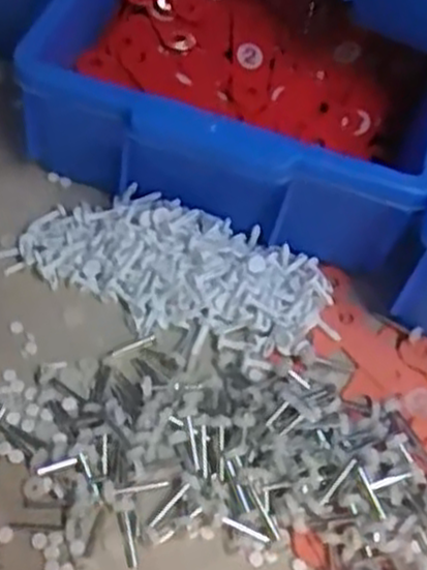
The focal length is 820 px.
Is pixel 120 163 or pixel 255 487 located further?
pixel 120 163

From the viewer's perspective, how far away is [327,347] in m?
0.472

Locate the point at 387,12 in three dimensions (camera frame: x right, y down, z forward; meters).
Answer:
(0.097, -0.154, 0.469)

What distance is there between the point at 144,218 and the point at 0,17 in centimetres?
19.8

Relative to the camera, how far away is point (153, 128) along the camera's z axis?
1.418 ft

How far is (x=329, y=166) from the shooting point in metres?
0.426

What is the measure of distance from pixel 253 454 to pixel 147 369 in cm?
7.5

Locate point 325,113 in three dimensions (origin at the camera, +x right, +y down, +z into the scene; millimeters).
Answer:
(72, -112, 540)

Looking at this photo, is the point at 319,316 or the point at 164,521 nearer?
the point at 164,521

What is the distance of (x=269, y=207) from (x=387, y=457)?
15.2cm

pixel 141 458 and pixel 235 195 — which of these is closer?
pixel 141 458

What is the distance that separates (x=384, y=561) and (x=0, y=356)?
224 millimetres

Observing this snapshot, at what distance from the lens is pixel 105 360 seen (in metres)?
0.450

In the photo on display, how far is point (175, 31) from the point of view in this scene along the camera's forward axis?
1.729ft

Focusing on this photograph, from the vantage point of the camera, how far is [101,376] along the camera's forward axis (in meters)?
0.447

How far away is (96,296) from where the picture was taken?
0.467 metres

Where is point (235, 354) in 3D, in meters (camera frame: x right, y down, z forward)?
(0.012, 0.039, 0.463)

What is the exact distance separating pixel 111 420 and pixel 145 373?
36 mm

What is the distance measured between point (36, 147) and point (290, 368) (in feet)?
0.639

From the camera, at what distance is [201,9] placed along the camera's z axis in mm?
544

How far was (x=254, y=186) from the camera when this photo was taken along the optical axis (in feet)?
1.518
